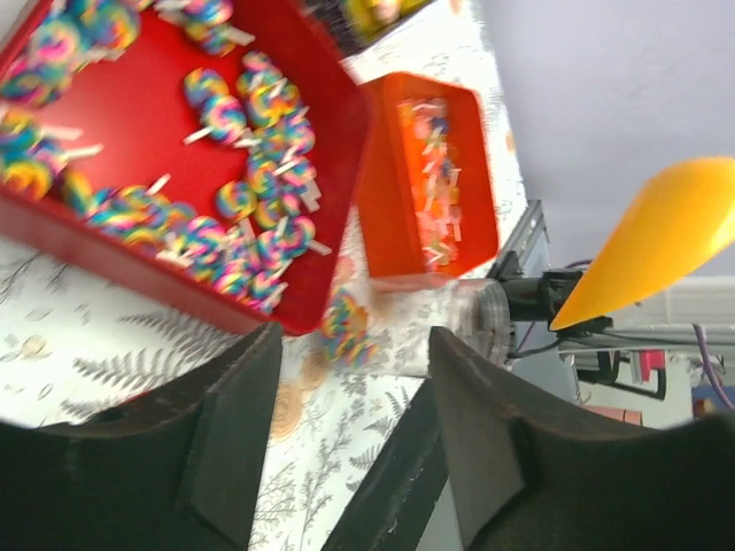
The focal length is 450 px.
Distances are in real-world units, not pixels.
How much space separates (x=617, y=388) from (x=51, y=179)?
206.3cm

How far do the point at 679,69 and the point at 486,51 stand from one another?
10.75 inches

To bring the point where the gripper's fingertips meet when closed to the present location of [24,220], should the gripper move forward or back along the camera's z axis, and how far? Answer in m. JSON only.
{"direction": "forward", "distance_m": 0.020}

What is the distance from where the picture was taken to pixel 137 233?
0.694 feet

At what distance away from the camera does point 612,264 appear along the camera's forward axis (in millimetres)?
216

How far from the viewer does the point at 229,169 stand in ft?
0.944

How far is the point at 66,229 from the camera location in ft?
0.556

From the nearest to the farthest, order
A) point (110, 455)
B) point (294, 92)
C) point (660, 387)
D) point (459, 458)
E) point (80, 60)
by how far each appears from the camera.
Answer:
point (110, 455), point (459, 458), point (80, 60), point (294, 92), point (660, 387)

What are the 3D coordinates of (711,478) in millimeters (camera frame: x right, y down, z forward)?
(28, 16, 35)

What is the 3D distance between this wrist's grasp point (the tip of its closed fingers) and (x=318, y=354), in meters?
0.206

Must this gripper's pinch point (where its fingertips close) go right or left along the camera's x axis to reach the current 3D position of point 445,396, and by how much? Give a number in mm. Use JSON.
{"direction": "right", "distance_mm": 25}

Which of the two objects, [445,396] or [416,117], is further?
[416,117]

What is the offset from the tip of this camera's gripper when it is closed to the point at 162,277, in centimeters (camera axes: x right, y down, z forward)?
(-8.7, -1.9, 5.3)

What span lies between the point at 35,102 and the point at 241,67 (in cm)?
13.6

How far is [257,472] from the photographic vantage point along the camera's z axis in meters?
0.119

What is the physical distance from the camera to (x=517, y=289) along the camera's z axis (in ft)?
1.995

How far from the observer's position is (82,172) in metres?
0.217

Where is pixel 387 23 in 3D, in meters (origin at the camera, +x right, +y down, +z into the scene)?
(0.028, -0.245, 0.428)

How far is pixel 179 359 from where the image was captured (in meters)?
0.257

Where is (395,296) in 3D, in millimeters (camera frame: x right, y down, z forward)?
(26, 12, 318)

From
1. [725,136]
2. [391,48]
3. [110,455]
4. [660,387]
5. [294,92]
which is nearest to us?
[110,455]

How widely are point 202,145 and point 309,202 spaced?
7.9 centimetres

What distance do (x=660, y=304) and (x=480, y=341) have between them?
334 mm

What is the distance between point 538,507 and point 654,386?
87.02 inches

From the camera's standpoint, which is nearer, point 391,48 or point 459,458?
point 459,458

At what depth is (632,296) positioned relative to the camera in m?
0.207

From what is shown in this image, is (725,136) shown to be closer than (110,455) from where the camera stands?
No
